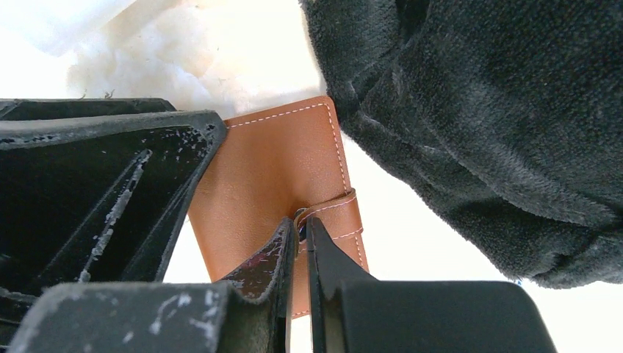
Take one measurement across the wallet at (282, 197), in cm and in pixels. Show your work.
Actual span ≈ 7.6 cm
Opposite edges: (190, 221), (349, 181)
Span in the image = sqrt((349 - 190)^2 + (221 - 181)^2) = 164 px
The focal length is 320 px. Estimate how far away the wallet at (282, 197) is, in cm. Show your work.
Depth = focal length * actual span / span in the image = 320 * 7.6 / 164 = 14.8 cm
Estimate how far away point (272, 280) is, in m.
0.08
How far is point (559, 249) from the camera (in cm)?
11.7
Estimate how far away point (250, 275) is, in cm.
8.1
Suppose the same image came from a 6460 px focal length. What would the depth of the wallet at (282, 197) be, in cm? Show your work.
Depth = focal length * actual span / span in the image = 6460 * 7.6 / 164 = 299.4 cm
